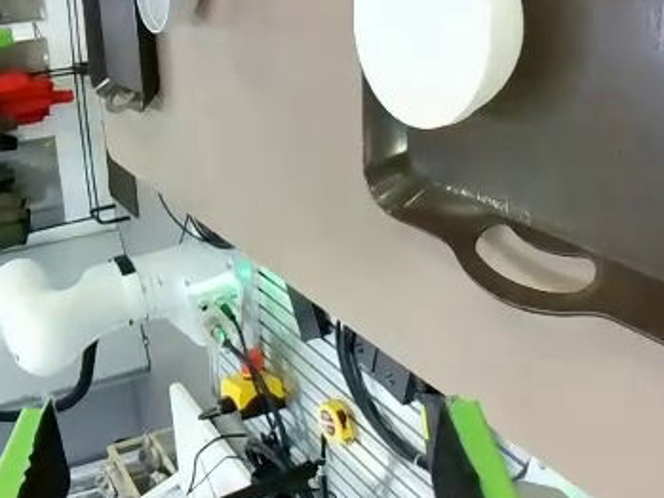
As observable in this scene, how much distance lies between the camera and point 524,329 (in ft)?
1.355

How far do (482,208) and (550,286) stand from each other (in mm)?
75

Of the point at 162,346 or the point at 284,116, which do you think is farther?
the point at 162,346

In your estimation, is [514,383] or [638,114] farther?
[514,383]

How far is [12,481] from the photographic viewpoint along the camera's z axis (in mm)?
105

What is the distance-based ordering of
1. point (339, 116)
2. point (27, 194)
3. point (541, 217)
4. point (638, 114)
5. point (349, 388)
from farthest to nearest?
1. point (27, 194)
2. point (349, 388)
3. point (339, 116)
4. point (541, 217)
5. point (638, 114)

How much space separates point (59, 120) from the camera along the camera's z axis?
416.3 cm

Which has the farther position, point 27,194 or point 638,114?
point 27,194

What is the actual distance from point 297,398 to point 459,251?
2.332 ft

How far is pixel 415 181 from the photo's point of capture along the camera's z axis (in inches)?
18.26

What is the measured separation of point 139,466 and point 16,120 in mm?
2162

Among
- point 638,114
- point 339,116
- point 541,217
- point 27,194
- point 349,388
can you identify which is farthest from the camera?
point 27,194

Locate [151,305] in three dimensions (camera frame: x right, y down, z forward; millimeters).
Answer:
(-287, 91, 1073)

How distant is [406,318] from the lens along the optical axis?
520 mm

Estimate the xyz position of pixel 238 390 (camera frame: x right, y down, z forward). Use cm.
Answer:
(-14.4, 22.5, 107.1)

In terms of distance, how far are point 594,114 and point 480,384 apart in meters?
0.208

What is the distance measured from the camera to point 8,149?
3854mm

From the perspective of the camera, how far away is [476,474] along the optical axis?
0.368ft

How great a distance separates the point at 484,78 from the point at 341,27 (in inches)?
8.36

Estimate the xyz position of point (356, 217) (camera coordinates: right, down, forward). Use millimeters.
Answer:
(20, -25, 548)

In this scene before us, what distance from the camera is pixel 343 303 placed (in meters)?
0.592

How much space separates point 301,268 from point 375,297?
0.117m

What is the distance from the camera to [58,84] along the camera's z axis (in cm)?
392.8
